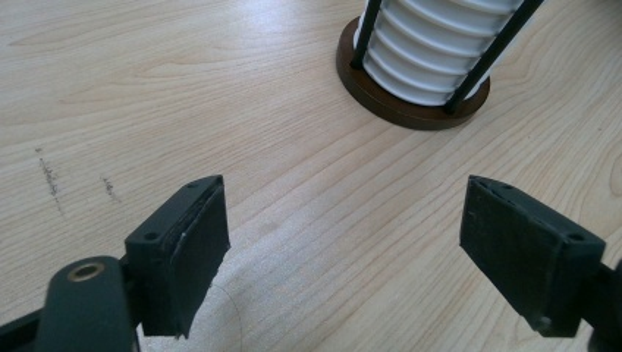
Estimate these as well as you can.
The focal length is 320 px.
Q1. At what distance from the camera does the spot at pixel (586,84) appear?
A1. I'd say 9.8 inches.

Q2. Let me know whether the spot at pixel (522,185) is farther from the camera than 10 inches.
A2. no

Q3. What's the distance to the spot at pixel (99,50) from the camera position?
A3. About 7.4 inches.

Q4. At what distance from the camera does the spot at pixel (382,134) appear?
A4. 7.5 inches from the camera.

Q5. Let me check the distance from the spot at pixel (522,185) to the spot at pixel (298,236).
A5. About 5.5 inches.

